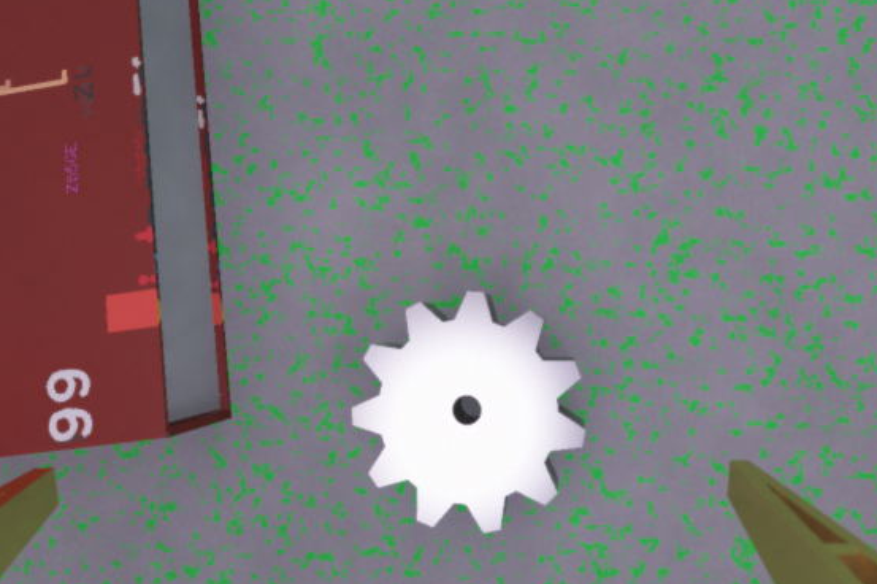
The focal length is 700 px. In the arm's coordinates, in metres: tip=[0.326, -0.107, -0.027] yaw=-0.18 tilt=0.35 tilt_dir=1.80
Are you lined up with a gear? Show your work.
Gear: pixel (452, 435)
Where the gripper would land: (435, 443)
Error right in the image ≈ 0.004 m
Error up in the image ≈ 0.002 m
Image right, in the arm's axes = (cos(yaw), sin(yaw)) = (cos(-0.18), sin(-0.18)) = (0.984, -0.179)
Image up, in the arm's axes = (-sin(yaw), cos(yaw)) = (0.179, 0.984)
Move = error right × image right + error up × image up = 0.004 × (0.984, -0.179) + 0.002 × (0.179, 0.984) = (0.004, 0.001) m
Target = tip + move = (0.326, -0.107) + (0.004, 0.001) = (0.330, -0.106) m
Length of the move = √(0.004² + 0.001²) = 0.004 m
Lined up (within 0.02 m)? 0.004 < 0.02, so yes
